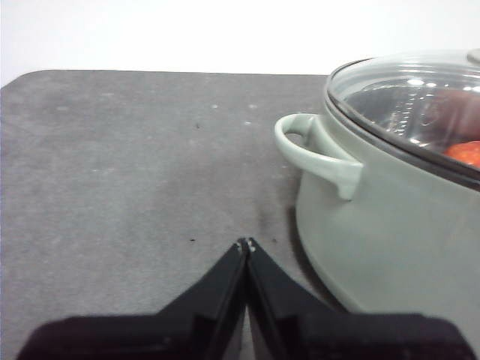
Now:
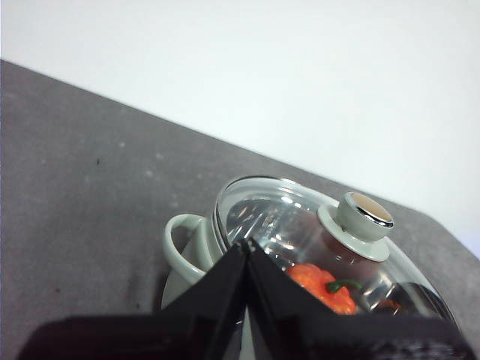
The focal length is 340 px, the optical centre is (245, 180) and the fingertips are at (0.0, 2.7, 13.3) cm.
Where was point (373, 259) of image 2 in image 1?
out of view
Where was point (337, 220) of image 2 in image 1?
out of view
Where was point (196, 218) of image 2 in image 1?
[307, 117]
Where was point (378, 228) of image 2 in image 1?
out of view
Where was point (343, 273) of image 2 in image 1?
out of view
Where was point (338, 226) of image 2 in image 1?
out of view
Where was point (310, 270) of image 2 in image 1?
[474, 145]
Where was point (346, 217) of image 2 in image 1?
out of view
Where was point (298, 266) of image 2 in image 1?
[457, 146]
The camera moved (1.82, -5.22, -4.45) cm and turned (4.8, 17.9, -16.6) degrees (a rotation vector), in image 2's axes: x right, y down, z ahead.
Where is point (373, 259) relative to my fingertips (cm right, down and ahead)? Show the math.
In image 1: out of view, so can't triangulate
Depth by eye: about 26.9 cm
Right of the camera = (x - centre x) * depth / focal length = (373 - 245) * 26.9 / 340 = 10.1 cm
Down from the camera = (y - centre y) * depth / focal length = (259 - 180) * 26.9 / 340 = 6.3 cm
From the fingertips = (right, down, depth) - fingertips = (10.1, 6.3, 26.9) - (0.0, 2.7, 13.3) = (10.1, 3.6, 13.6) cm
If I closed now, would that point be between the fingertips? no
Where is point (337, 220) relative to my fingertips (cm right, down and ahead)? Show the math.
In image 1: out of view, so can't triangulate
Depth by eye: about 28.7 cm
Right of the camera = (x - centre x) * depth / focal length = (337 - 245) * 28.7 / 340 = 7.8 cm
Down from the camera = (y - centre y) * depth / focal length = (220 - 180) * 28.7 / 340 = 3.4 cm
From the fingertips = (right, down, depth) - fingertips = (7.8, 3.4, 28.7) - (0.0, 2.7, 13.3) = (7.8, 0.7, 15.4) cm
If I closed now, would that point be between the fingertips? no
